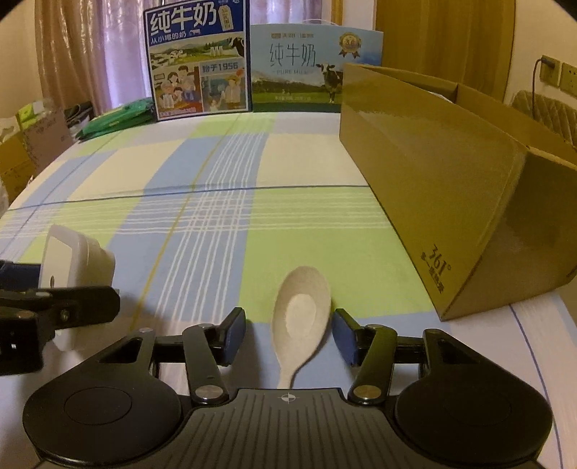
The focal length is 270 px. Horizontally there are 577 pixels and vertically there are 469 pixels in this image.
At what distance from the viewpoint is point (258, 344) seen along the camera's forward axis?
154 mm

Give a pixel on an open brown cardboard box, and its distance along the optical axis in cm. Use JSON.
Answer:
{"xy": [433, 180], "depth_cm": 16.3}

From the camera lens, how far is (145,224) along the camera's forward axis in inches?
9.94

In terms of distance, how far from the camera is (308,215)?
0.259m

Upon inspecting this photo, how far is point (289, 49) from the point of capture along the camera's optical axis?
43.3 cm

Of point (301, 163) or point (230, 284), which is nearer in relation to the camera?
point (230, 284)

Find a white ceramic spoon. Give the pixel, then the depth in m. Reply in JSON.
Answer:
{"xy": [303, 314], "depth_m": 0.150}

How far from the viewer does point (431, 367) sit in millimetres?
61

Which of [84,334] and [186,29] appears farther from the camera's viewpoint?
[186,29]

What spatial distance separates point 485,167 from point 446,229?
55mm

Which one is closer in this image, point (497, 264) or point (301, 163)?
point (497, 264)

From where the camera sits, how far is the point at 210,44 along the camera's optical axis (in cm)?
41.5

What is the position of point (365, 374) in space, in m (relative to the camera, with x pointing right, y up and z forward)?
(0.021, -0.033, 0.064)

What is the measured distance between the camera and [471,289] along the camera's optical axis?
5.58 inches

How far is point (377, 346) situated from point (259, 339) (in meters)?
0.090

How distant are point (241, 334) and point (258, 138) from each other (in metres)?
0.352

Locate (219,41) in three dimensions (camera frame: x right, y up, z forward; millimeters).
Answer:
(-138, 420, 413)

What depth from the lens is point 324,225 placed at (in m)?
0.248
